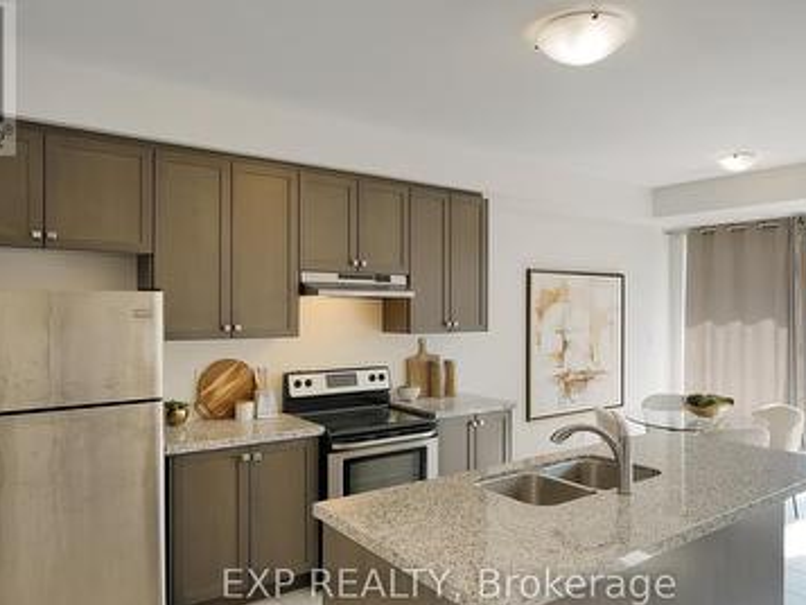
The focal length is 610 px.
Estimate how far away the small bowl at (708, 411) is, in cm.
414.8
